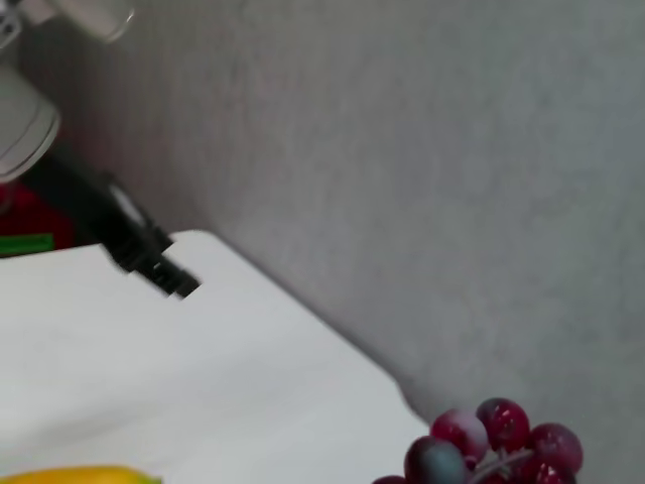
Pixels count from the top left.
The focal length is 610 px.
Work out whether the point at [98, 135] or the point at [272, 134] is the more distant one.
point at [98, 135]
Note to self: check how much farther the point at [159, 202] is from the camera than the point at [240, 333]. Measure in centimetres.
29.6
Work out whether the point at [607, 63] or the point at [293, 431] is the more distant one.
point at [293, 431]
